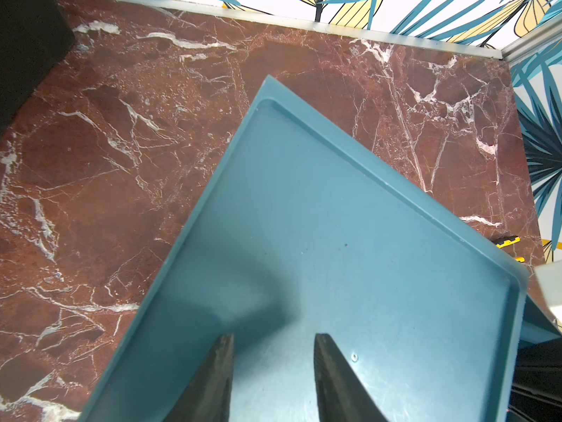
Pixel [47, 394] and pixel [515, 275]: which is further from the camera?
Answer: pixel [47, 394]
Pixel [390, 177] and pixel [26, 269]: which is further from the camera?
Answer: pixel [26, 269]
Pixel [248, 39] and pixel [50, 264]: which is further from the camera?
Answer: pixel [248, 39]
